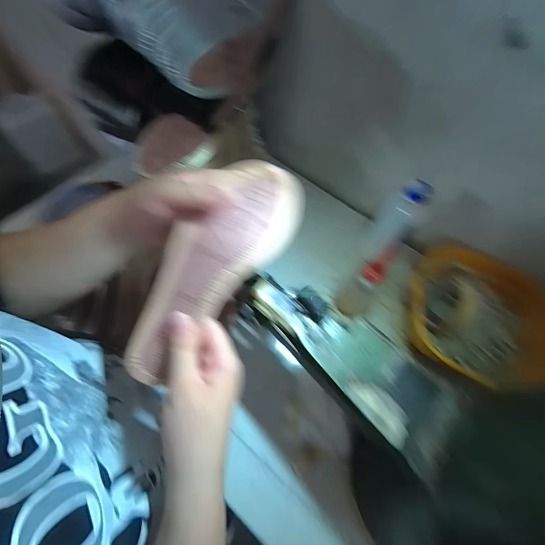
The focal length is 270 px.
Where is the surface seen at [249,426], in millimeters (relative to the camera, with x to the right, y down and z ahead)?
(-34, 223, 394)

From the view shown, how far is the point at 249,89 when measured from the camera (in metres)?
0.385

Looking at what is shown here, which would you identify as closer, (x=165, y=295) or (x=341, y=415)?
(x=165, y=295)

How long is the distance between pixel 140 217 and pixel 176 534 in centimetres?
24.8

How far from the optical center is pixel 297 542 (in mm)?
338

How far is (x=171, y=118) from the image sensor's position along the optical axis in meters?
0.371

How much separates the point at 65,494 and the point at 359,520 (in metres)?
0.347

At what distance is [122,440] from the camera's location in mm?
260

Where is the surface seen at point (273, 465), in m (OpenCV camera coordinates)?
(0.001, 0.265, 0.374)

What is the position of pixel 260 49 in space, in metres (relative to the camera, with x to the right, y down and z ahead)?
(-0.017, -0.307, 0.375)

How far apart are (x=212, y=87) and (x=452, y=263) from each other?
451mm

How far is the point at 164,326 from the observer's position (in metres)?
0.235

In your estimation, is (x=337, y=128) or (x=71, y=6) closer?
(x=71, y=6)

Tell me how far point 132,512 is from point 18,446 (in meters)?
0.089

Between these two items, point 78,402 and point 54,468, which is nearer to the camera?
point 54,468

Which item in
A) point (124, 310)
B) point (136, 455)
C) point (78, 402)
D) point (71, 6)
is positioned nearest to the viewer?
point (78, 402)

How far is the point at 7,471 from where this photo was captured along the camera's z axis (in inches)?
6.41

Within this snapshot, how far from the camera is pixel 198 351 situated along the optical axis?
23.9cm

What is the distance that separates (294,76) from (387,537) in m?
0.647

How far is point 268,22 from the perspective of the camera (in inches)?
13.02

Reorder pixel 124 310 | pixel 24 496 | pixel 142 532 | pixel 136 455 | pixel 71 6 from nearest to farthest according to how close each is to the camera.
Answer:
pixel 24 496 → pixel 142 532 → pixel 136 455 → pixel 71 6 → pixel 124 310

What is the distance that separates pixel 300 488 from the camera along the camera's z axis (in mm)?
363

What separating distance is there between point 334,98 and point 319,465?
0.576m
